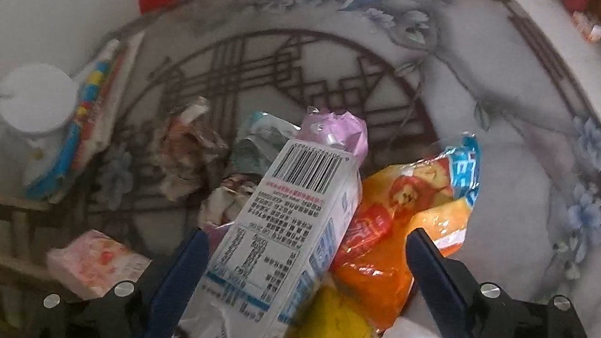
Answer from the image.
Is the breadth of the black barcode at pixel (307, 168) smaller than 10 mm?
No.
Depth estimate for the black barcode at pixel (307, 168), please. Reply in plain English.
That's 136 mm.
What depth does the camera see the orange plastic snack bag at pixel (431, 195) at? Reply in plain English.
The orange plastic snack bag at pixel (431, 195) sits about 162 mm away.
